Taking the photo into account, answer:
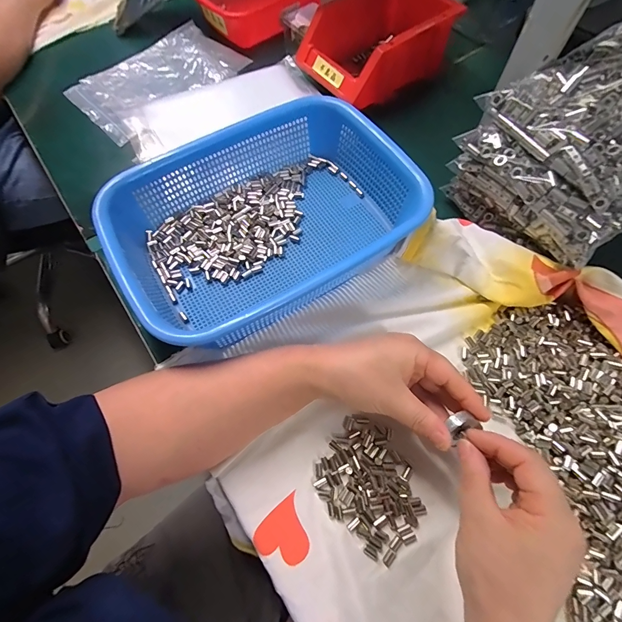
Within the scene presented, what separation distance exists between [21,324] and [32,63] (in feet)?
2.67

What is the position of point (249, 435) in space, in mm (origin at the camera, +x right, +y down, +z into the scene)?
(-49, 100, 285)

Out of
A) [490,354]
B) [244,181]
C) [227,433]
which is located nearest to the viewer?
[227,433]

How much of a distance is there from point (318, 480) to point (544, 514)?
0.528ft

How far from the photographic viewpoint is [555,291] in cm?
33.7

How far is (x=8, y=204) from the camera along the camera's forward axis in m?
0.73

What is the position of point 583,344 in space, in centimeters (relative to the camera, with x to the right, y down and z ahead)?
(25.3, 3.1, 32.9)

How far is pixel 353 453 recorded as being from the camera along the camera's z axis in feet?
1.00

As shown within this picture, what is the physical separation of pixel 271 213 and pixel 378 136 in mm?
137

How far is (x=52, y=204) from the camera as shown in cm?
76.8

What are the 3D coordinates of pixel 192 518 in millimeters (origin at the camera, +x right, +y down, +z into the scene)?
(-145, 253, 431)

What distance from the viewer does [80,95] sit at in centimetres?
50.8

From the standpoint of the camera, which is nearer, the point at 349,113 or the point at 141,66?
the point at 349,113

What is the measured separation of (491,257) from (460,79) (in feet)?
1.14

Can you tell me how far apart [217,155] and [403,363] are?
0.944 ft

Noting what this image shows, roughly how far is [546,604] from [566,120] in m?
0.34

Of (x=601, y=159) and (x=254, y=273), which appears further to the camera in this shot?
(x=254, y=273)

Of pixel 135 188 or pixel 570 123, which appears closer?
pixel 570 123

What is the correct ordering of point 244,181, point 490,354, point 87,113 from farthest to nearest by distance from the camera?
point 87,113
point 244,181
point 490,354

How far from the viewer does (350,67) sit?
0.52 meters

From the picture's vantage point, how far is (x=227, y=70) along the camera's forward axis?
517 mm

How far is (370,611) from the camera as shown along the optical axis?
26.3 cm

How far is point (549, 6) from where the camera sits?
29.3 centimetres
